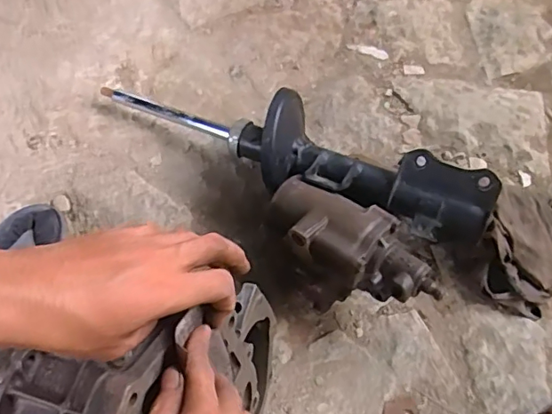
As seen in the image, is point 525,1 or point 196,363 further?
point 525,1

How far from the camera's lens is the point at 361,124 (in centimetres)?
87.6

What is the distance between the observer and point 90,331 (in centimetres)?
28.2

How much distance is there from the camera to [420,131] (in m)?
0.887

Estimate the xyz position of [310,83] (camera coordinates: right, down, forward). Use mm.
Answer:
(61, -220, 941)

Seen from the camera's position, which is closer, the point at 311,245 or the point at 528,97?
the point at 311,245

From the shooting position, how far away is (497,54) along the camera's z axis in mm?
963

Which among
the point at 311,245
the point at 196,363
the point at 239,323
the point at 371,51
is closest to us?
the point at 196,363

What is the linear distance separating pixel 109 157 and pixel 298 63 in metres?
0.370

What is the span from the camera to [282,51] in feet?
3.149

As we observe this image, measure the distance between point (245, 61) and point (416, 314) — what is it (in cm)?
52.4

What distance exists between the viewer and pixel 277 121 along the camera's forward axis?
710 mm

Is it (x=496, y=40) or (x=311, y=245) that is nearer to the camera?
(x=311, y=245)

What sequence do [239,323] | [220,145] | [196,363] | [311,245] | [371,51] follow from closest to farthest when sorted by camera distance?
[196,363]
[239,323]
[311,245]
[220,145]
[371,51]

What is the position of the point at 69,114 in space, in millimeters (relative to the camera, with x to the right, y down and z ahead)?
(-345, -156, 890)

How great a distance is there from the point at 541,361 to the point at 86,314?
635 millimetres

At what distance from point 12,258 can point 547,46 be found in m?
1.000

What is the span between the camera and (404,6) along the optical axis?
1.007 metres

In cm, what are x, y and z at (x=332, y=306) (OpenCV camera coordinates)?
(7.8, 13.6, 72.7)

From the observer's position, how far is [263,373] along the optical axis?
2.098ft

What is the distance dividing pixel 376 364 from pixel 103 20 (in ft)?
2.526

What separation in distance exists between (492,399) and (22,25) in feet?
3.239

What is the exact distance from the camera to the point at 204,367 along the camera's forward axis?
12.27 inches
